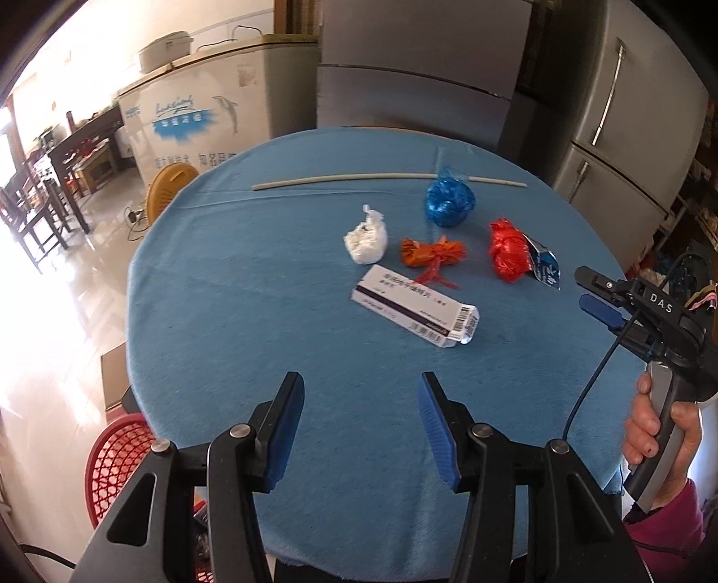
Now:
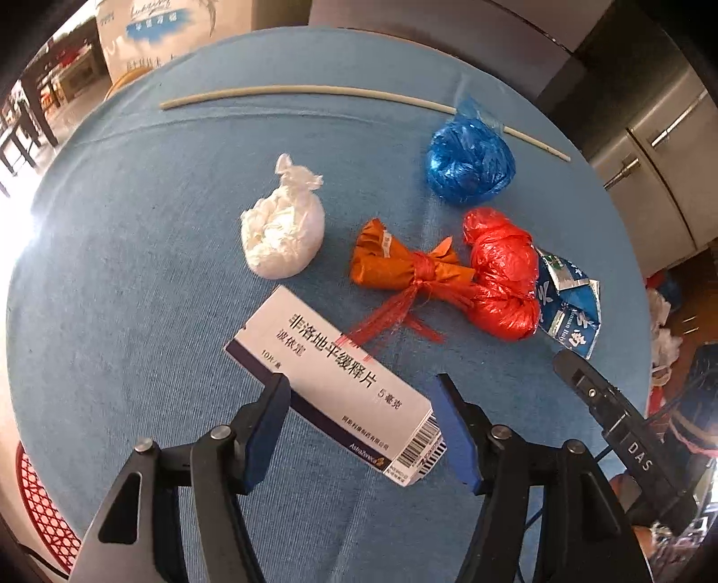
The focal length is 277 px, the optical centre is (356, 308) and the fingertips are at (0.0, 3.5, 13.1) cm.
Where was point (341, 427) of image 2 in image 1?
[420, 315]
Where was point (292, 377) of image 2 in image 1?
[391, 297]
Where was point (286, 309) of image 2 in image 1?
[377, 274]
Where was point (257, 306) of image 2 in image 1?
[363, 275]
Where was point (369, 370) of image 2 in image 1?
[426, 291]
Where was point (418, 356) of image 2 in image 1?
[447, 292]
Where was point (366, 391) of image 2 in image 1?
[428, 299]
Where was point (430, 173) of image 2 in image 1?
[429, 212]
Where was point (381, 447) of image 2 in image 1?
[443, 324]
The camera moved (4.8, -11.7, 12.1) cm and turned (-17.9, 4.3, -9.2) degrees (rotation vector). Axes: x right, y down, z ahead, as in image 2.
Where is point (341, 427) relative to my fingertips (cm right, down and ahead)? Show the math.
Match in image 1: (420, 315)
Lens distortion: small
Corrected for the turn = (420, 315) rotated by (17.9, -4.3, 9.2) degrees = (405, 236)
Shift in y = 236 - 427 = -191 px
Pixels from centre = 236 - 308 = -72 px
Depth = (focal length × move down - pixels from centre × move ahead) / shift = (277 × (-11.7) - (-72) × 12.1) / (-191) = (-3240.9 - (-871.2)) / (-191) = -2369.7 / (-191) = 12.4 cm
Right of the camera ≈ -0.7 cm
Down from the camera ≈ 5.7 cm
Offset = (right, down, depth) - fingertips = (-0.7, 5.7, 12.4) - (0.0, 3.5, 13.1) = (-0.7, 2.2, -0.7) cm
Would closing now pinch that exact spot? no
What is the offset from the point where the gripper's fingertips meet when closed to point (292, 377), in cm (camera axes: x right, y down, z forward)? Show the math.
Match in image 1: (391, 297)
Lens distortion: small
Corrected for the turn = (391, 297) rotated by (17.9, -4.3, 9.2) degrees = (380, 212)
Shift in y = 212 - 377 = -165 px
Pixels from centre = 212 - 308 = -96 px
Depth = (focal length × move down - pixels from centre × move ahead) / shift = (277 × (-11.7) - (-96) × 12.1) / (-165) = (-3240.9 - (-1161.6)) / (-165) = -2079.3 / (-165) = 12.6 cm
Right of the camera ≈ -3.0 cm
Down from the camera ≈ 3.3 cm
Offset = (right, down, depth) - fingertips = (-3.0, 3.3, 12.6) - (0.0, 3.5, 13.1) = (-3.0, -0.2, -0.5) cm
Would closing now pinch that exact spot? maybe
